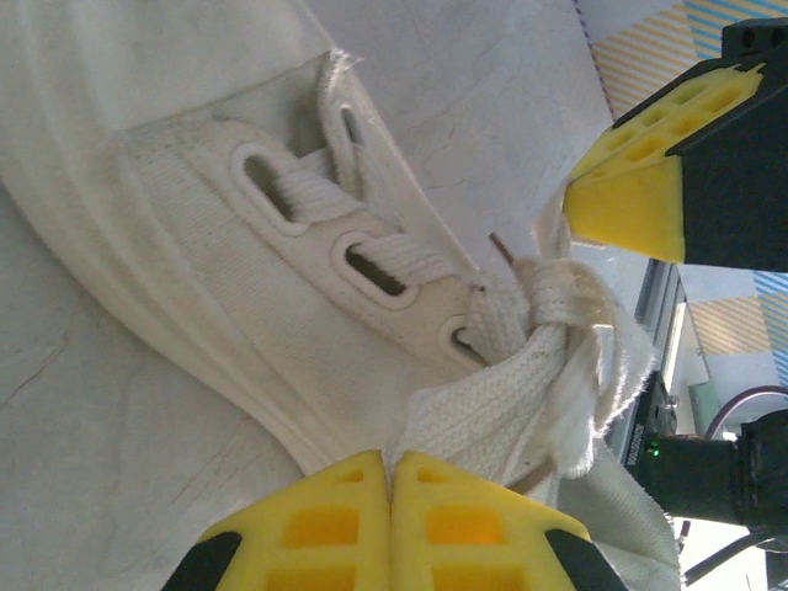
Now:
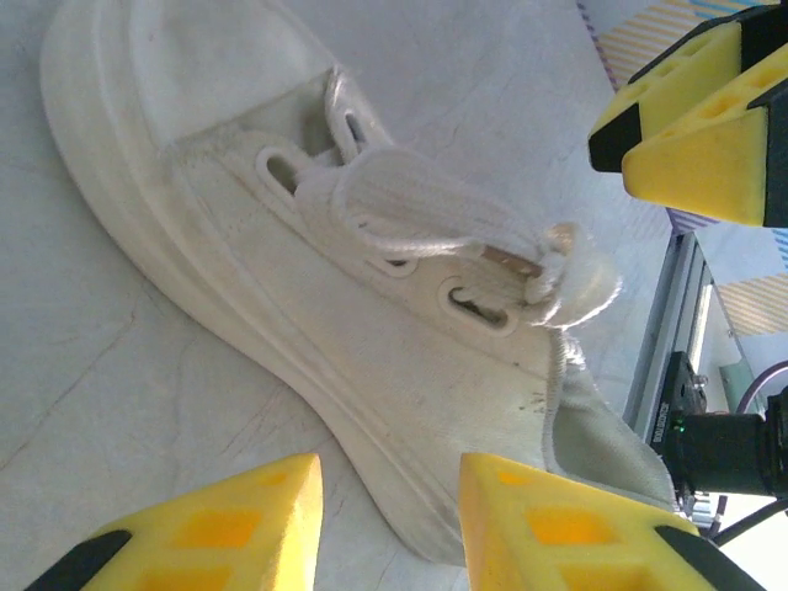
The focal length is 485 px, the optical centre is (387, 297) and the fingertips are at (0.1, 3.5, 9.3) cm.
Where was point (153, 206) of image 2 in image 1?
[92, 207]
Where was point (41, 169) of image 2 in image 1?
out of view
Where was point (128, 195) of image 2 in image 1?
[61, 191]
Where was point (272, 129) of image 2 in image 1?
[253, 122]
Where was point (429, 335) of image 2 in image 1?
[426, 378]
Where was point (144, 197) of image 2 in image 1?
[82, 196]
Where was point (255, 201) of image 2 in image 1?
[227, 210]
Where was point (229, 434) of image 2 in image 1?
[182, 479]
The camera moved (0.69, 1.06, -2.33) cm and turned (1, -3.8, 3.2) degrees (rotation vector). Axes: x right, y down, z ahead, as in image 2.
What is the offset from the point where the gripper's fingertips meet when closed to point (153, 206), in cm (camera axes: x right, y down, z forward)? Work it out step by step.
Same point in image 1: (92, 207)
Lens distortion: small
Without the rotation = (92, 207) rotated by (-1, 3.8, -3.2) degrees = (131, 234)
Parallax in y = 234 − 206 = 28 px
Pixels from centre = 234 − 297 = -63 px
Depth = (focal length × move down − pixels from centre × move ahead) ÷ parallax = (485 × 1.06 − (-63) × (-2.33)) ÷ 28 = (514.1 − 146.79) ÷ 28 = 367.31 ÷ 28 = 13.1 cm
Right of the camera = (x − centre x) × depth ÷ focal length = (153 − 387) × 13.1 ÷ 485 = -6.3 cm
Down from the camera = (y − centre y) × depth ÷ focal length = (206 − 297) × 13.1 ÷ 485 = -2.5 cm
From the fingertips = (right, down, depth) − fingertips = (-6.3, -2.5, 13.1) − (0.1, 3.5, 9.3) = (-6.4, -6.0, 3.8) cm
Would closing now pinch that exact spot? no
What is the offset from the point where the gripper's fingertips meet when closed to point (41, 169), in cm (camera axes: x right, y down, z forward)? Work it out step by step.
Same point in image 1: out of view, so can't triangulate
Depth by eye ≈ 13.6 cm
Right of the camera = (x − centre x) × depth ÷ focal length = (41 − 387) × 13.6 ÷ 485 = -9.7 cm
Down from the camera = (y − centre y) × depth ÷ focal length = (169 − 297) × 13.6 ÷ 485 = -3.6 cm
From the fingertips = (right, down, depth) − fingertips = (-9.7, -3.6, 13.6) − (0.1, 3.5, 9.3) = (-9.8, -7.1, 4.3) cm
Would closing now pinch that exact spot? no
